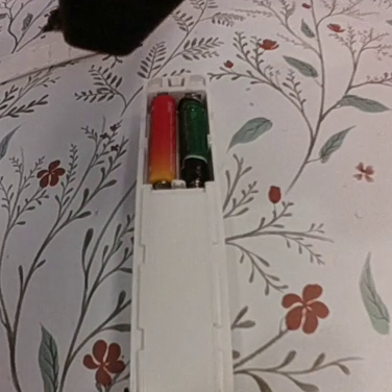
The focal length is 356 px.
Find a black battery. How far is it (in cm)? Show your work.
Location: (195, 139)
Edge pixels: (179, 141), (208, 140)
Size in the image = sqrt((208 - 179)**2 + (141 - 140)**2) = 29 px
True size ~ 1.1 cm
Depth = focal length * true size / size in the image = 356 * 1.1 / 29 = 13.5 cm
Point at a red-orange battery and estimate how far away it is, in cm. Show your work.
Location: (161, 139)
Edge pixels: (148, 140), (177, 140)
Size in the image = 177 - 148 = 29 px
True size ~ 1.1 cm
Depth = focal length * true size / size in the image = 356 * 1.1 / 29 = 13.5 cm
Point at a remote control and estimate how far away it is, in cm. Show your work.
Location: (177, 330)
Edge pixels: (134, 278), (225, 276)
Size in the image = sqrt((225 - 134)**2 + (278 - 276)**2) = 91 px
True size ~ 2.7 cm
Depth = focal length * true size / size in the image = 356 * 2.7 / 91 = 10.6 cm
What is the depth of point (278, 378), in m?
0.110
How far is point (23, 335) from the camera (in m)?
0.123
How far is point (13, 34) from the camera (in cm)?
22.0
